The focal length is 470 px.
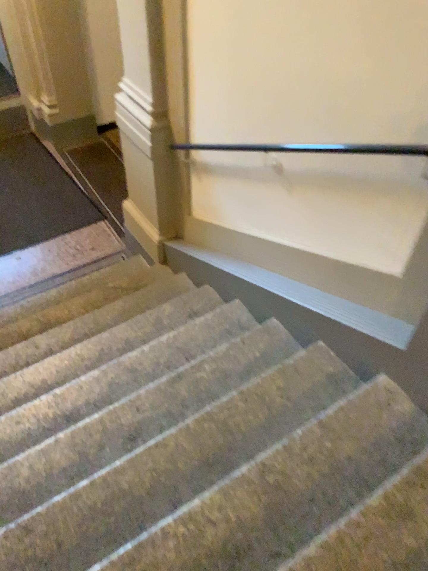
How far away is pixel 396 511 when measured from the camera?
1408 mm

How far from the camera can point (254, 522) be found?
59.4 inches

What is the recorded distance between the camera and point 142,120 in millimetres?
3135

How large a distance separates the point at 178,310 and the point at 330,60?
5.62 ft

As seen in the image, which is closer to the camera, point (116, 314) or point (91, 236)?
point (116, 314)

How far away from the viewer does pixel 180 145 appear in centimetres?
302

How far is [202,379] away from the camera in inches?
88.4

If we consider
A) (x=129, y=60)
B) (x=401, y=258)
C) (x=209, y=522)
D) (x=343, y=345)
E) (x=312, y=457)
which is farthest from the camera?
(x=129, y=60)

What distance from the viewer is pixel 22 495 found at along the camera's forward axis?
72.8 inches

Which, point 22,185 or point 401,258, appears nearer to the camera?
point 401,258

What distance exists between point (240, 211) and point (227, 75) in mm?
745

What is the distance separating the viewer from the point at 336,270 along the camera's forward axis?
7.11 feet

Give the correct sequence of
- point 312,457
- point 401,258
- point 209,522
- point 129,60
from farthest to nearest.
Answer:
point 129,60, point 401,258, point 312,457, point 209,522

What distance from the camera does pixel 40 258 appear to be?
13.4ft

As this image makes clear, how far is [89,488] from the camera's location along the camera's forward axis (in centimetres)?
177

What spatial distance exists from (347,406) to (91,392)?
1.24 meters

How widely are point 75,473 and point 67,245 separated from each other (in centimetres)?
270

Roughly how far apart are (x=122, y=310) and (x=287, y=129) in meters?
1.69

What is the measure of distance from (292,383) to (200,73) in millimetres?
1687

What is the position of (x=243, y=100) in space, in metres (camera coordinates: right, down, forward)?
(0.15, -0.87, 2.29)

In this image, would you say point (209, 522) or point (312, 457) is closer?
point (209, 522)

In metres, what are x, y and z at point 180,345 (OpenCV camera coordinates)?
(-0.18, 0.36, 2.58)

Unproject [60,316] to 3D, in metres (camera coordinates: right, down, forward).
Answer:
(-1.07, 0.26, 3.28)
